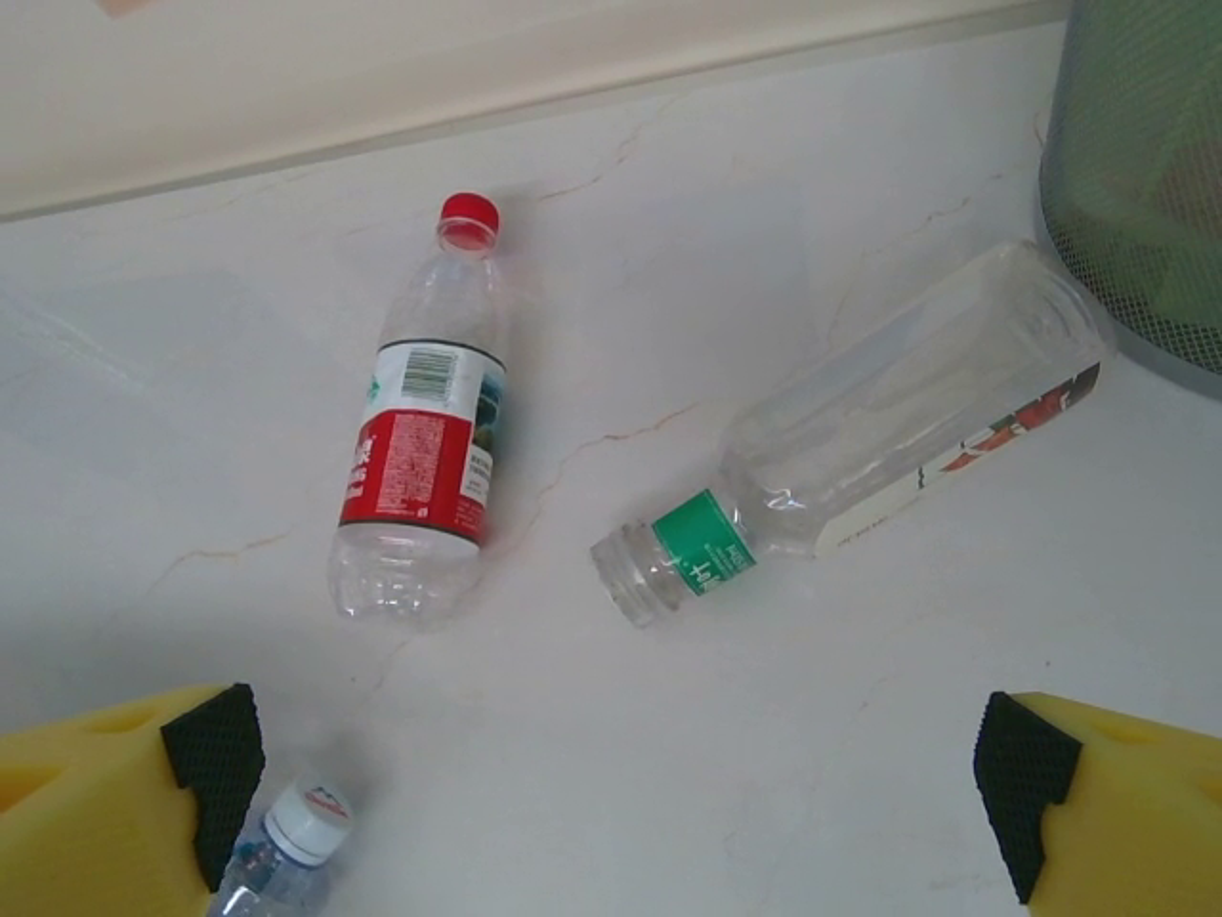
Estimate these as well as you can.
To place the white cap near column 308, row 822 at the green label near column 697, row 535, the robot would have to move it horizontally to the right in the image.
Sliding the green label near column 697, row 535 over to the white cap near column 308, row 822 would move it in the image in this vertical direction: down.
